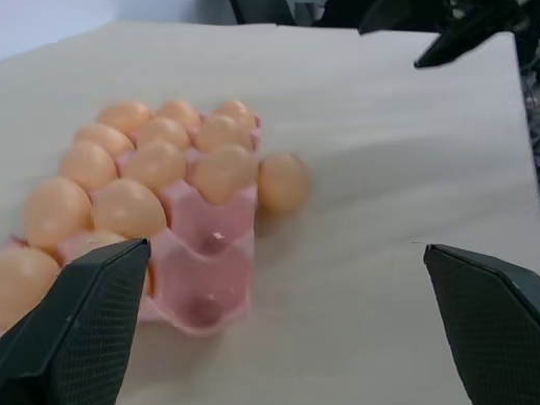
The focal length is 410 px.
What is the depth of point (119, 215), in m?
0.211
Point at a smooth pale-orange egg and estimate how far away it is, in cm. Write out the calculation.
Position in the image: (284, 180)
Opposite edges: (284, 152), (284, 212)
Apparent size = 212 - 152 = 60 px
Actual size ≈ 4.1 cm
Distance = focal length × actual size / apparent size = 410 × 4.1 / 60 = 28.0 cm
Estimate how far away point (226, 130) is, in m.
0.292
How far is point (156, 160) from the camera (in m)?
0.246
